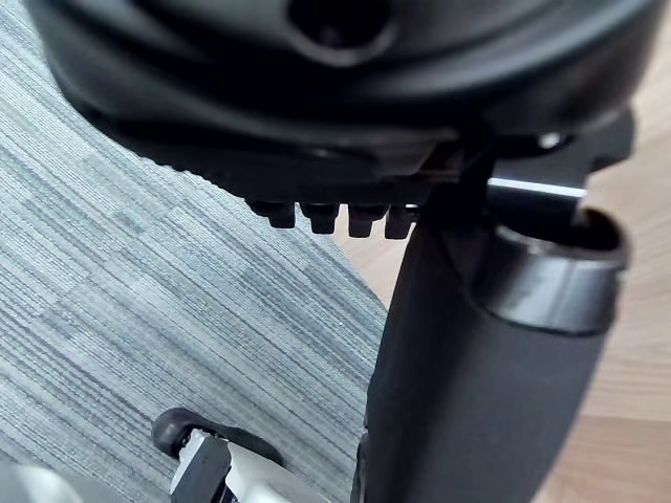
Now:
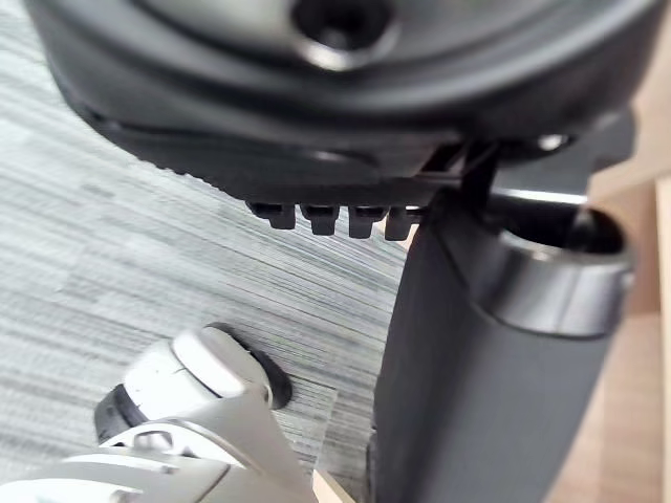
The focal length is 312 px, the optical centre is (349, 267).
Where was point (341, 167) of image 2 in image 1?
on the gripper
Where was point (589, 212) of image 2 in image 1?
on the gripper
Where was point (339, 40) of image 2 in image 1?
moved
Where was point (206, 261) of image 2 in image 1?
[206, 324]
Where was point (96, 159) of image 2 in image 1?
[139, 189]
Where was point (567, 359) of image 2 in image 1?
moved
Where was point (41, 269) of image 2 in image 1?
[31, 287]
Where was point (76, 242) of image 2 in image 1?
[79, 267]
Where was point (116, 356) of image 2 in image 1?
[63, 410]
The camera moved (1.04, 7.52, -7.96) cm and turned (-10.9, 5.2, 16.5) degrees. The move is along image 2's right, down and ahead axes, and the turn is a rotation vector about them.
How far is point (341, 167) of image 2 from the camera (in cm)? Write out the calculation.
Match in image 1: it moves with the camera, so can't triangulate
Depth: about 5.6 cm
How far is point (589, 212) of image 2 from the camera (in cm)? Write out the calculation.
Match in image 1: it moves with the camera, so can't triangulate
Depth: about 5.3 cm
